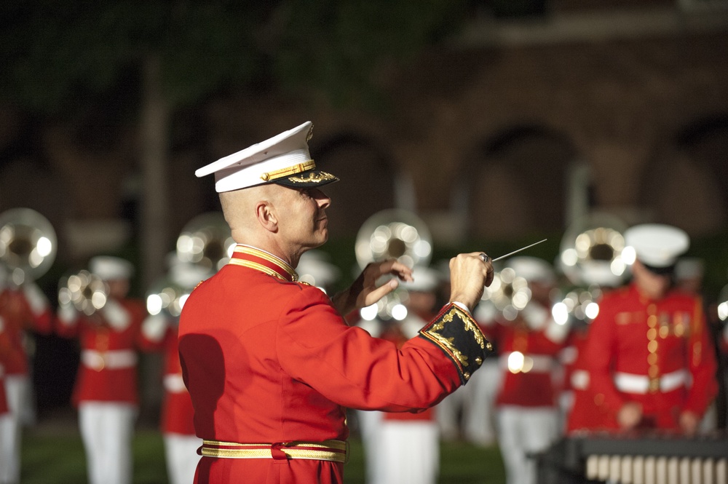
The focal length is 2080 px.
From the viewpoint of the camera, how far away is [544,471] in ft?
31.7

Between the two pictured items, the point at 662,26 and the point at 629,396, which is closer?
the point at 629,396

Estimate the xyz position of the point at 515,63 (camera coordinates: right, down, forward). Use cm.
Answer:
(251, -294, 3428)

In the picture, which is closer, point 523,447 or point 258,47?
point 523,447

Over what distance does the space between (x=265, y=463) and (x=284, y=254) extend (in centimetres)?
67

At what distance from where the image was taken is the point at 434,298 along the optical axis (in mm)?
20125

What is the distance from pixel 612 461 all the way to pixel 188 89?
20.5m

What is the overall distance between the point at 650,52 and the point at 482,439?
873cm

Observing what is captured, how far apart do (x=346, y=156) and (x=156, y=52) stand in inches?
377

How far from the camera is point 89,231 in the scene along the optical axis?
37.7m

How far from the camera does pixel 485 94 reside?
34.8 metres

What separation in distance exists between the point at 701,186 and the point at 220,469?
98.3 ft

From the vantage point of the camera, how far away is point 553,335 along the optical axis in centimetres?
1841

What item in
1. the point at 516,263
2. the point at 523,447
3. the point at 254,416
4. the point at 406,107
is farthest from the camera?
the point at 406,107

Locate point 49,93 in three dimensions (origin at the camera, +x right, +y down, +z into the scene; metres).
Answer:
(-4.65, -2.19, 30.67)

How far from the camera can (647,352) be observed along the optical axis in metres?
11.9

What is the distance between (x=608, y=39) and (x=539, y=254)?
5.46m

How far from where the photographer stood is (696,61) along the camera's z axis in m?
32.3

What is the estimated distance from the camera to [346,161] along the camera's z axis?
38.9 metres

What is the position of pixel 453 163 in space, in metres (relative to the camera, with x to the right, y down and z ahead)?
(1.52, -1.34, 35.31)

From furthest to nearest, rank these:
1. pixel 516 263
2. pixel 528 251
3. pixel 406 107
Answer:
1. pixel 406 107
2. pixel 528 251
3. pixel 516 263

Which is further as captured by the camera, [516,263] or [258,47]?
[258,47]

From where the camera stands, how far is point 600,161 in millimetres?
33656
